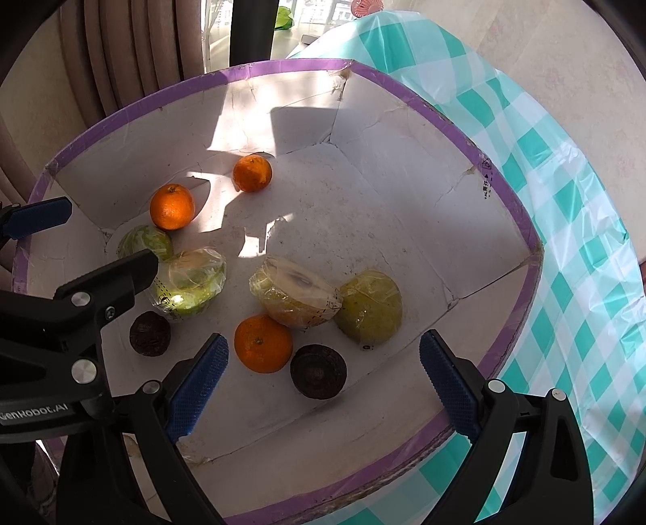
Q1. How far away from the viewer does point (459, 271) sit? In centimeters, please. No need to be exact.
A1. 21

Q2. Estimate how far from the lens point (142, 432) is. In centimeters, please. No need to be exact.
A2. 4

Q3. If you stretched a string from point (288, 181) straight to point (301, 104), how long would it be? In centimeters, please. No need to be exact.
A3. 8

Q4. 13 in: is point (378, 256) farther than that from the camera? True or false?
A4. False

